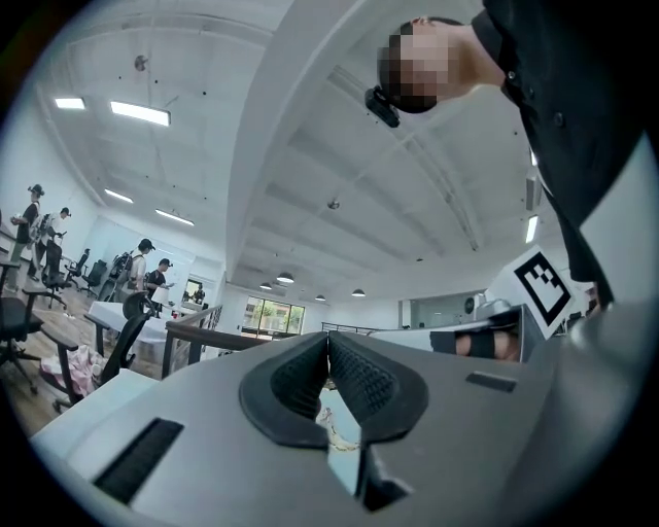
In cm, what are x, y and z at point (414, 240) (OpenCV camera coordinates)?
(274.0, -66.8, 459.1)

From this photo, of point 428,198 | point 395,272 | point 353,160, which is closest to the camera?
point 353,160

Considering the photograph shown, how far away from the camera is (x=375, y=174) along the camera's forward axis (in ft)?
8.702

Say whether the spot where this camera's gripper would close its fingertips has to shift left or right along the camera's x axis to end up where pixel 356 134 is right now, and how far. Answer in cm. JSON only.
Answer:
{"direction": "right", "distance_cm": 41.1}

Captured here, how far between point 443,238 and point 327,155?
162.62 inches

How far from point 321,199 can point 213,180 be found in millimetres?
2699

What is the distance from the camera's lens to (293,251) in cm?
606.5

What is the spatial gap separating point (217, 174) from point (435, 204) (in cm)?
498.9

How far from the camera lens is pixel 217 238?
476.4 cm

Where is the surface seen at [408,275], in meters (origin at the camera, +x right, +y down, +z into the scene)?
(3.384, 0.613, 6.193)

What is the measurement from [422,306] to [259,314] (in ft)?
25.983

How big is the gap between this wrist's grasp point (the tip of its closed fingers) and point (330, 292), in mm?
8058

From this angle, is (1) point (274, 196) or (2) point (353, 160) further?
(1) point (274, 196)

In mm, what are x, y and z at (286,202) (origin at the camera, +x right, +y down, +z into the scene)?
(-1051, -1462, 3632)

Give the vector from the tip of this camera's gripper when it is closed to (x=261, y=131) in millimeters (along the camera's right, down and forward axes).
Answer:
(-437, -873, 649)

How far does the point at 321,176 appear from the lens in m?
2.893

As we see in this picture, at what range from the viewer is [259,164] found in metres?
1.028

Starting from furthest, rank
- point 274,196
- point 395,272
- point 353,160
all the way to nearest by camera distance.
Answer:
point 395,272 > point 274,196 > point 353,160

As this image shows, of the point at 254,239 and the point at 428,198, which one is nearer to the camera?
the point at 428,198

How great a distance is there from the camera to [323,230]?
15.385 ft

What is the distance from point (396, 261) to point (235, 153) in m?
6.365

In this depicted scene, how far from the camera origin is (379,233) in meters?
4.540

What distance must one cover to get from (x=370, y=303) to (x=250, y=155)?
705.9 cm

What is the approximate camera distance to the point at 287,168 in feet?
9.057

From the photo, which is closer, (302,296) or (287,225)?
(287,225)

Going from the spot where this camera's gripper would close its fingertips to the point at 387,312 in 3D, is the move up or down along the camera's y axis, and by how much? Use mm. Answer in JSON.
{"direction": "down", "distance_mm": 2210}

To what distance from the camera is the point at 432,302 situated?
596.4cm
